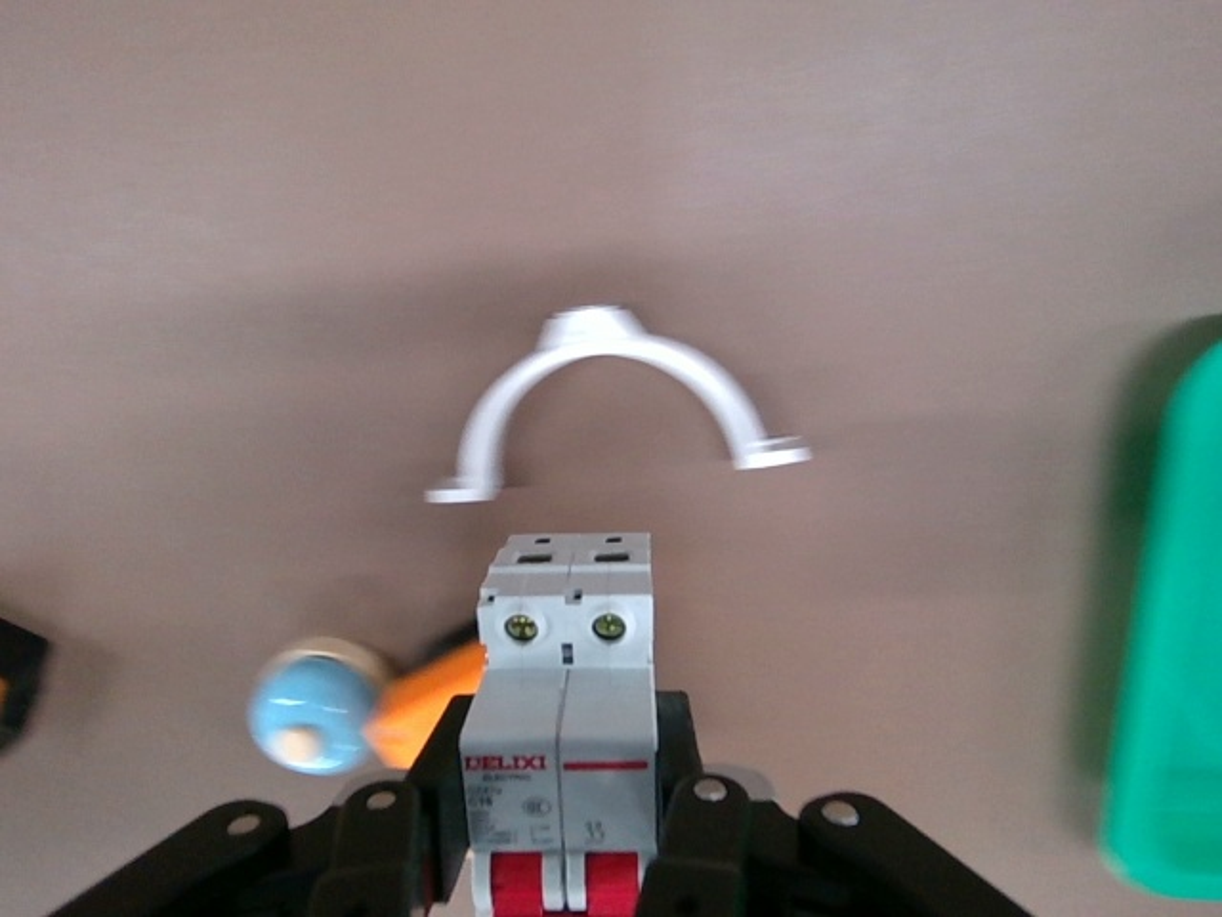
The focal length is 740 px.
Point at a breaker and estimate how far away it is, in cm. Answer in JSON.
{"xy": [558, 746], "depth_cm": 13.2}
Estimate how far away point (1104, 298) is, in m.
0.282
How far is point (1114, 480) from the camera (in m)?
0.303
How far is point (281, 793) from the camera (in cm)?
39.9
